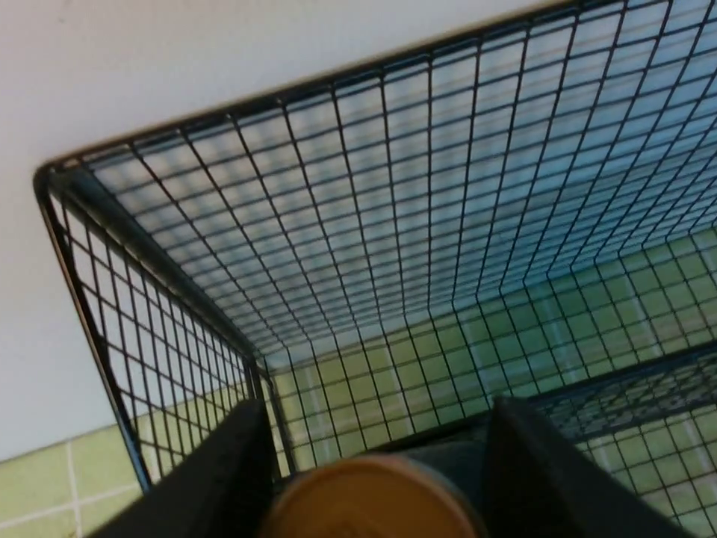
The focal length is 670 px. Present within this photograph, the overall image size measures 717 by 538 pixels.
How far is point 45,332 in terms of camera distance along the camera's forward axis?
25.4 centimetres

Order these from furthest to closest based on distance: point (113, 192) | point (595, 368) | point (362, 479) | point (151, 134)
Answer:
1. point (595, 368)
2. point (113, 192)
3. point (151, 134)
4. point (362, 479)

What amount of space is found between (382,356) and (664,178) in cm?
17.4

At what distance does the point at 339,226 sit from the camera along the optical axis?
0.251 m

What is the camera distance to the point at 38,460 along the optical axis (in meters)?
0.393

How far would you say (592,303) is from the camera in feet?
1.259

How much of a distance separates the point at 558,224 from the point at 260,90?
7.82 inches

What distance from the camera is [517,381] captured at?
0.373 meters

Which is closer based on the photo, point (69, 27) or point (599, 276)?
point (69, 27)

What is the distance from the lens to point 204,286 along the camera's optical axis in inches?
10.47

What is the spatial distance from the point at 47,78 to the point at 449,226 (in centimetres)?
17.9

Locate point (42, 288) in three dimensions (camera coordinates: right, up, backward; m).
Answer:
(-0.103, -0.006, -0.221)

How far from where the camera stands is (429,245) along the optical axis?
299 mm

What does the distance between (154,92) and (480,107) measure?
3.84 inches

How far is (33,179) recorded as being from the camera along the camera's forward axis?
168 millimetres

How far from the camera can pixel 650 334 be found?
37.4 cm

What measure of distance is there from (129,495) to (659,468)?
0.287 meters

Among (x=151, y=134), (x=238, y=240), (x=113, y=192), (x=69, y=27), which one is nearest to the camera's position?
(x=69, y=27)

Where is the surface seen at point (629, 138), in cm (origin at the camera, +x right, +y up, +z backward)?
(10.5, 5.1, -26.3)

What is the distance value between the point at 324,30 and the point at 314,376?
0.263 meters

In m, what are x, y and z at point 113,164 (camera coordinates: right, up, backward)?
(-0.062, 0.026, -0.172)

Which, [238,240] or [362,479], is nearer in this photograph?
[362,479]

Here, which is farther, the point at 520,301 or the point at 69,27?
the point at 520,301
